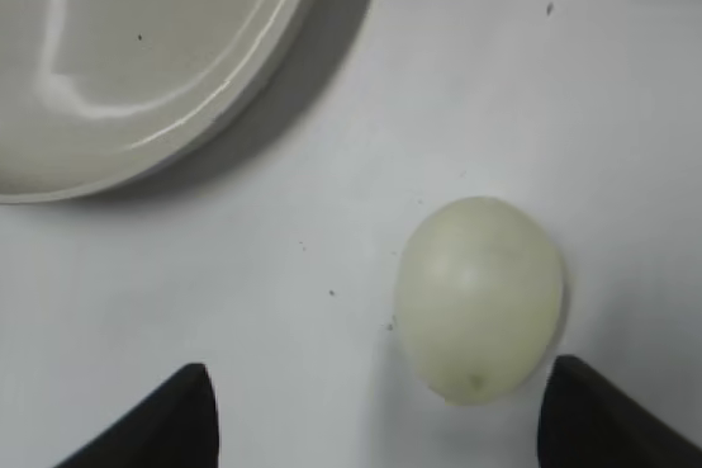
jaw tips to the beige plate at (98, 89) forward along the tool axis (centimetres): 11.6
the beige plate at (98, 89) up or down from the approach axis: up
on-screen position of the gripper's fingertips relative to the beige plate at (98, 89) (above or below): below
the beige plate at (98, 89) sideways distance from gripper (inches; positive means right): -3.6
